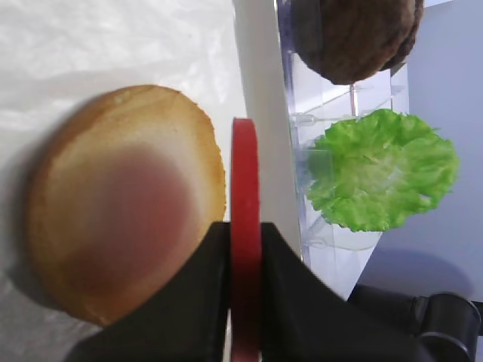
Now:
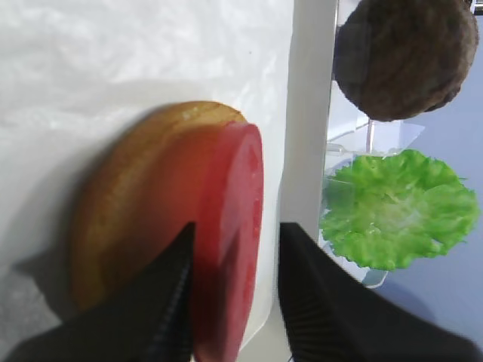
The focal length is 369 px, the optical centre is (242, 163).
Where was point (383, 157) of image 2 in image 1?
[356, 121]
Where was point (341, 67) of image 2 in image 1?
[298, 39]
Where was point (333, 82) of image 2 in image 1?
[295, 54]
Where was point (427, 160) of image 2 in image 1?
[399, 116]
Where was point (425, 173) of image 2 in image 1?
[399, 129]
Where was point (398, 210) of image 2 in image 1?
[379, 170]
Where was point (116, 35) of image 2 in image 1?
[36, 34]
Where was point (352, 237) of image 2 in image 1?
[341, 204]
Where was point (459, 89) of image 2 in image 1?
[413, 40]
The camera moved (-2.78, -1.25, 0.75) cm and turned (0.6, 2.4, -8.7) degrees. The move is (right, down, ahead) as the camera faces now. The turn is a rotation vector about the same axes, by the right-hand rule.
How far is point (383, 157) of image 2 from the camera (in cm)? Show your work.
Match in image 1: (356, 121)
Lens distortion: small
With the camera's turn undone = (356, 121) rotated by (-0.6, -2.4, 8.7) degrees = (344, 142)
Shift in x = 344 − 383 = -39 px
Pixels from centre = 344 − 242 = 102 px
Depth = (focal length × move right − pixels from centre × move ahead) ÷ shift = (369 × (-2.78) − 102 × 0.75) ÷ (-39) = (-1025.82 − 76.5) ÷ (-39) = -1102.32 ÷ (-39) = 28.3 cm
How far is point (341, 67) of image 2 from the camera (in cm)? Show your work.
Match in image 1: (298, 39)
Lens distortion: small
With the camera's turn undone = (298, 39) rotated by (-0.6, -2.4, 8.7) degrees = (300, 53)
Shift in x = 300 − 341 = -41 px
Pixels from centre = 300 − 242 = 58 px
Depth = (focal length × move right − pixels from centre × move ahead) ÷ shift = (369 × (-2.78) − 58 × 0.75) ÷ (-41) = (-1025.82 − 43.5) ÷ (-41) = -1069.32 ÷ (-41) = 26.1 cm
